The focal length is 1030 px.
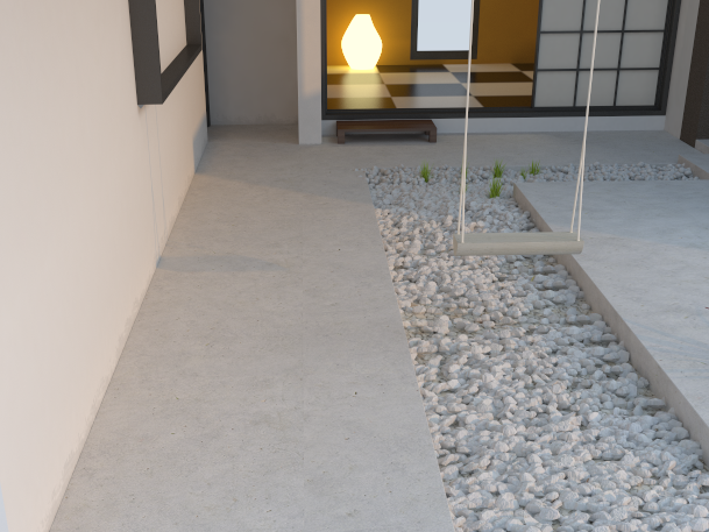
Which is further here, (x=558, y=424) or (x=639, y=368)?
(x=639, y=368)

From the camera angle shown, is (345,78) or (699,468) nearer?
(699,468)

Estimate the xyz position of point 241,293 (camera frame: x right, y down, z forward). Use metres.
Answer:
(-0.49, 0.12, 4.47)

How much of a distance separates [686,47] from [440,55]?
3.34m

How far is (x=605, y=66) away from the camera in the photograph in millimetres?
7954

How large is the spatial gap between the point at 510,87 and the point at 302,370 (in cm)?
593

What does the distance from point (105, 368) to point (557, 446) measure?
60.6 inches

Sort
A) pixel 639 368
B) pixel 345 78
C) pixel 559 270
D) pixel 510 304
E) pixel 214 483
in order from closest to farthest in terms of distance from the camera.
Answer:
pixel 214 483
pixel 639 368
pixel 510 304
pixel 559 270
pixel 345 78

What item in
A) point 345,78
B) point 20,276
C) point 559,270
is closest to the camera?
point 20,276

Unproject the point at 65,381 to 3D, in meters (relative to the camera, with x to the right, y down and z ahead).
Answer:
(-0.83, 0.33, 2.92)

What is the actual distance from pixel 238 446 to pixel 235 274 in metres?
1.71

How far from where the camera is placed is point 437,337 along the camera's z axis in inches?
160

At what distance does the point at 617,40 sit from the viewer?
7.90 metres

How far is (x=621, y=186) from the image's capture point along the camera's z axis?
6.05 m

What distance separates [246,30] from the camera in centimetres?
809

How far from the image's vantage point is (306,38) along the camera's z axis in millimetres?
7325

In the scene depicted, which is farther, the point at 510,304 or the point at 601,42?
the point at 601,42

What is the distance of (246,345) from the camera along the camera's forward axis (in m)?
3.91

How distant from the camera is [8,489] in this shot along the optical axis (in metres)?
2.30

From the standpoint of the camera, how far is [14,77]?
2568 mm

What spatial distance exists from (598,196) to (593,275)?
1422 millimetres

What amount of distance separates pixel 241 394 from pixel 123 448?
519 millimetres

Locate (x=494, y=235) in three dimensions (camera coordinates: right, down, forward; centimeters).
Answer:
(52, -11, 391)
